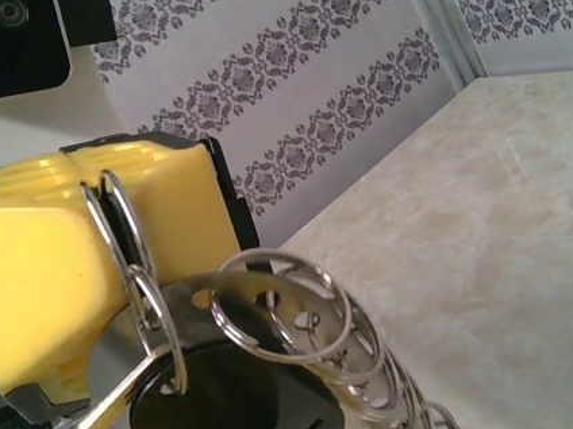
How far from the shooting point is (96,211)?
0.075 meters

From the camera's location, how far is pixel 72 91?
0.154m

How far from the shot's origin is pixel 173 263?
0.082m

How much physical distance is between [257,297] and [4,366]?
0.142ft

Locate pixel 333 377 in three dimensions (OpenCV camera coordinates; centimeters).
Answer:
(0.8, 2.7, 8.5)

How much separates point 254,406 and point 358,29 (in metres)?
0.779

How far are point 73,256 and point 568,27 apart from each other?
0.747m

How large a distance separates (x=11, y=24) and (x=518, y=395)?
0.349 meters

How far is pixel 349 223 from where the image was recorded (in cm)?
68.4

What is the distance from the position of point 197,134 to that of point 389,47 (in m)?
0.319

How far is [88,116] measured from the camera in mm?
160

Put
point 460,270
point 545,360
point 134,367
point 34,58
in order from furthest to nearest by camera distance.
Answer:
point 460,270, point 545,360, point 34,58, point 134,367

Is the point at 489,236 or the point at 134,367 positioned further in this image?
the point at 489,236

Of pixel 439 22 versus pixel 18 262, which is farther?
pixel 439 22

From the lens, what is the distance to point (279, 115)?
773 mm

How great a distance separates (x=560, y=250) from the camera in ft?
1.418

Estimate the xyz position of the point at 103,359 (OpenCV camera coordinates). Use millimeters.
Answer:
(-28, 22, 78)

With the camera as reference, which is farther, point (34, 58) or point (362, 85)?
point (362, 85)

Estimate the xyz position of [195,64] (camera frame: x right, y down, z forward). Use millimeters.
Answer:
(-120, -197, 717)

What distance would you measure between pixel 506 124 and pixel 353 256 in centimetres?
24.7

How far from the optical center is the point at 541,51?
0.734m

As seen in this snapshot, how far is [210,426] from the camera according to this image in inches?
3.22

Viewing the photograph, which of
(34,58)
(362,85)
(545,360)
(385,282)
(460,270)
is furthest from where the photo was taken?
(362,85)
